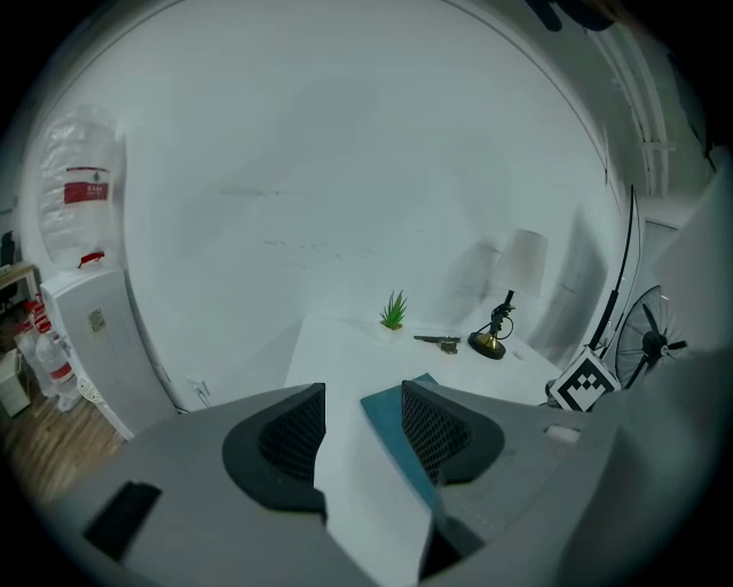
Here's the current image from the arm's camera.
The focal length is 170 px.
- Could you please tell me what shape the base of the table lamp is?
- Round, like a disc
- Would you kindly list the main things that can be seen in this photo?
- There is a water dispenser with a large bottle, some more bottles on the floor, a white table with a potted plant, a lamp, a small dark object and a flat blue-green item, plus a fan, a marker tag and the gripper's jaws.
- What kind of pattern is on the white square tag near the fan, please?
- A black and white checkered marker pattern
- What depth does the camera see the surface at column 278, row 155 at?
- about 30.7 centimeters
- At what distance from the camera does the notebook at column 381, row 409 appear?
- about 25.2 centimeters
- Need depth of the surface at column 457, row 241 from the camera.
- about 45.1 centimeters
